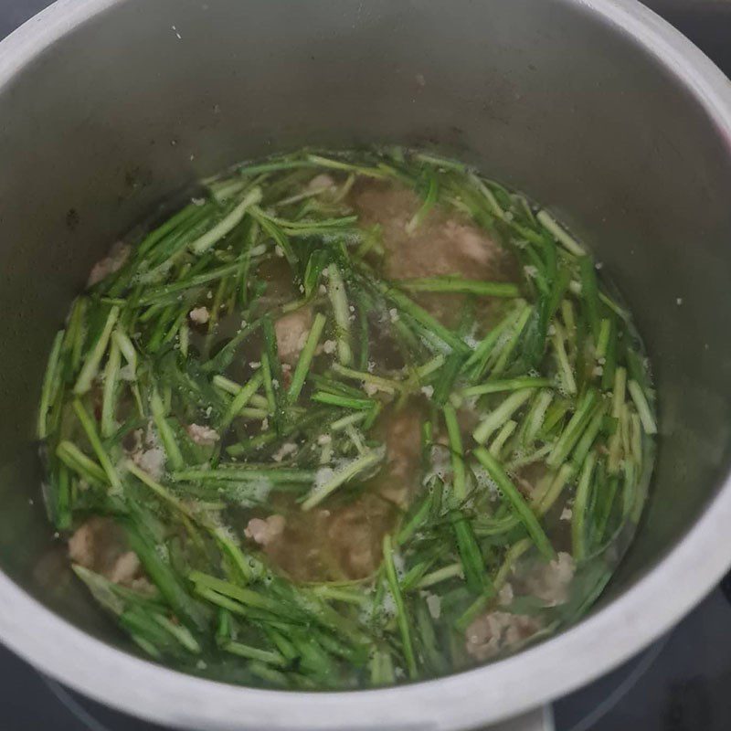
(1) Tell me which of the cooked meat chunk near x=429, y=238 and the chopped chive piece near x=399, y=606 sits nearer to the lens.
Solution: Checking the cooked meat chunk near x=429, y=238 against the chopped chive piece near x=399, y=606, the one with less depth is the chopped chive piece.
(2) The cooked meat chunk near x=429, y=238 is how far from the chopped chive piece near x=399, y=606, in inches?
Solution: The 3D distance between the chopped chive piece near x=399, y=606 and the cooked meat chunk near x=429, y=238 comes to 4.3 in.
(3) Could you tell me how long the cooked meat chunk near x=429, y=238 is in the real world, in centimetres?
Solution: The object referred to as the cooked meat chunk near x=429, y=238 is roughly 5.0 cm long.
